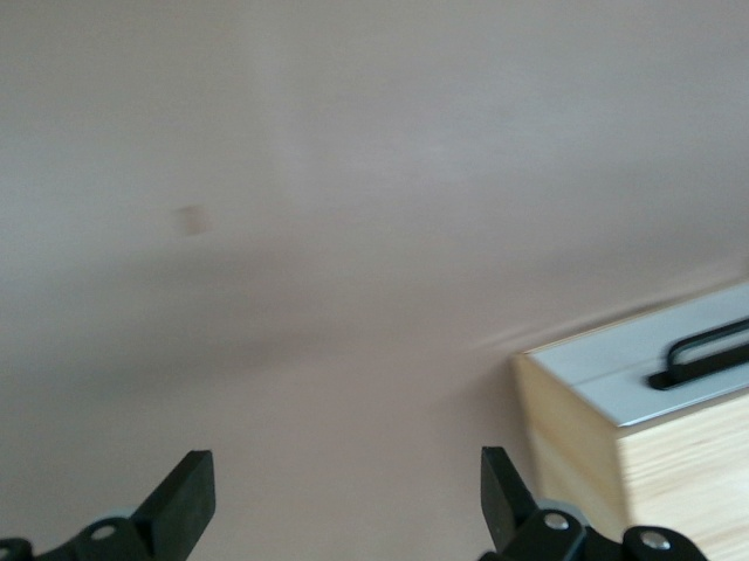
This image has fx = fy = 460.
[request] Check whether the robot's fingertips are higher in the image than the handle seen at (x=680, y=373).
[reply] Nope.
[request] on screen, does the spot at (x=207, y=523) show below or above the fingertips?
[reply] Below.
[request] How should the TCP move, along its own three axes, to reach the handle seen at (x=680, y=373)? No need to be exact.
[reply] Right 29 centimetres, then down 4 centimetres, then forward 25 centimetres.
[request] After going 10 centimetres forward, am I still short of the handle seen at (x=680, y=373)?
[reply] Yep.
